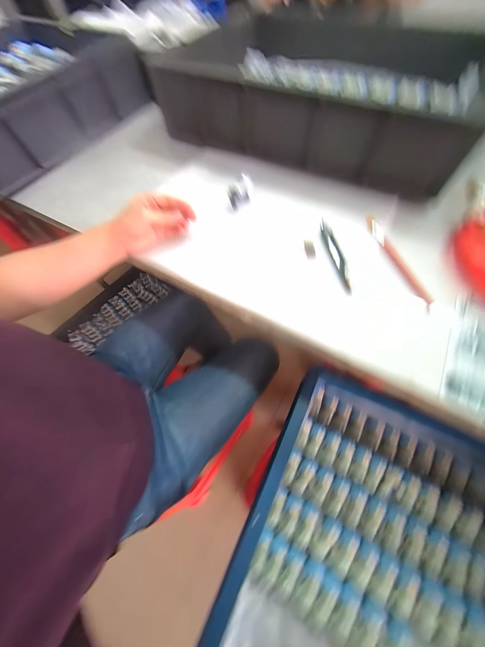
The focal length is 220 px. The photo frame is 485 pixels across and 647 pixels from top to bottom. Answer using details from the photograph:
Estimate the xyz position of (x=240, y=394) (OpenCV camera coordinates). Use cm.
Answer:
(-0.4, 14.4, 43.9)

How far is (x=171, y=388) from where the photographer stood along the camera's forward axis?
0.45 metres

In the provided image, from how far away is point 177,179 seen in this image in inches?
18.09

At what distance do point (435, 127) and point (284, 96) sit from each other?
217 mm

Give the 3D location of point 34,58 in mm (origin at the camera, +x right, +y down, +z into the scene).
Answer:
(-574, -730, 593)

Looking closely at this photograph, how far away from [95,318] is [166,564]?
1.05m

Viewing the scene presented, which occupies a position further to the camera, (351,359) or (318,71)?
(318,71)

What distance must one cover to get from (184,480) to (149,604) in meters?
0.57

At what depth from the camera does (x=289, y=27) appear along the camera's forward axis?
0.54 m

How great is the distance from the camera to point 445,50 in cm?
47.8

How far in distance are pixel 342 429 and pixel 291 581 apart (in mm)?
243

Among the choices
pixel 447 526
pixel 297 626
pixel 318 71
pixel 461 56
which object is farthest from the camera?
pixel 318 71

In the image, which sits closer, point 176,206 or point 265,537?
point 176,206

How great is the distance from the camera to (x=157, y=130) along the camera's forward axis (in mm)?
538

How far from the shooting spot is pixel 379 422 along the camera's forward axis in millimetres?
417

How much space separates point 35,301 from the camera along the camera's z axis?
0.30m

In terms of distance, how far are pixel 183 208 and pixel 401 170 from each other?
0.35 metres

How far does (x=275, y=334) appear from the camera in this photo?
11.81 inches

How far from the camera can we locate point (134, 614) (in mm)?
586

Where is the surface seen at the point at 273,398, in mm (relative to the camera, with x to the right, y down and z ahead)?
(131, 314, 898)

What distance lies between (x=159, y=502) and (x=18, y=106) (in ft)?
2.49

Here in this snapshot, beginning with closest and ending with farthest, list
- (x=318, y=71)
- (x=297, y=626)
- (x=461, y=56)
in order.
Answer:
(x=297, y=626) → (x=461, y=56) → (x=318, y=71)

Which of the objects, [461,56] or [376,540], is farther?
[461,56]
